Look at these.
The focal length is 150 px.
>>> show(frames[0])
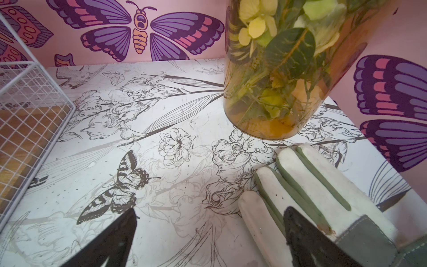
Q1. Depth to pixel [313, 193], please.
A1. I'd say 170 millimeters.

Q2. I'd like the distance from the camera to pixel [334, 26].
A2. Looks like 116 millimeters.

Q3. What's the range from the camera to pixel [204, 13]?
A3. 348 millimeters or so.

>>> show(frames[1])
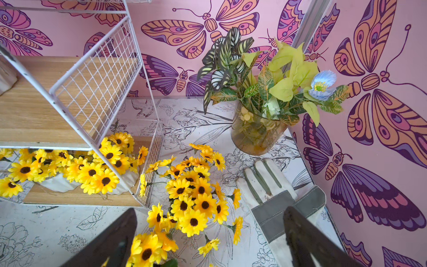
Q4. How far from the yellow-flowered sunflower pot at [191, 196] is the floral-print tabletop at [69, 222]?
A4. That's roughly 321 millimeters.

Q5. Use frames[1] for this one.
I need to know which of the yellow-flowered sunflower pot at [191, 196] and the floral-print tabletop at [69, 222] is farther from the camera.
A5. That's the floral-print tabletop.

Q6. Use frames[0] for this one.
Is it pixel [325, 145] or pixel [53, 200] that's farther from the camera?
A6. It would be pixel [325, 145].

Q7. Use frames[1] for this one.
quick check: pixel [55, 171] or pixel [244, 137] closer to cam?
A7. Going with pixel [55, 171].

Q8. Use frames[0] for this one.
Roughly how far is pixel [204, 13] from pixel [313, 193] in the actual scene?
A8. Around 390 millimeters, point to point.

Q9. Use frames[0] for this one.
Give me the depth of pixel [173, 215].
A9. Pixel [173, 215] sits about 166 millimeters away.

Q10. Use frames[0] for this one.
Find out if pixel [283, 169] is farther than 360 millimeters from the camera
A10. no

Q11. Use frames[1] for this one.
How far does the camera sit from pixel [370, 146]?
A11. The camera is 314 millimeters from pixel [370, 146].

